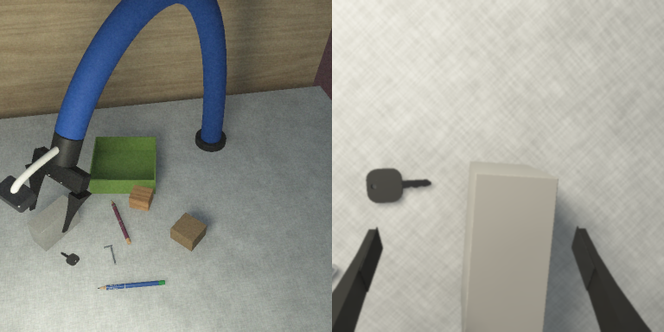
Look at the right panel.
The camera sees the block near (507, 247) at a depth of 6.2 inches.
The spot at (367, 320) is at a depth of 8.7 inches.
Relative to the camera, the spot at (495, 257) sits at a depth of 6.2 inches.
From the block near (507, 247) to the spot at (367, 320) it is 5.8 inches.
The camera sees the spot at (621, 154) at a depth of 9.3 inches.
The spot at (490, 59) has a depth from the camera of 8.4 inches.
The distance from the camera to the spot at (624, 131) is 9.3 inches.
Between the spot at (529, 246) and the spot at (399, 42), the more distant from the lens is the spot at (399, 42).
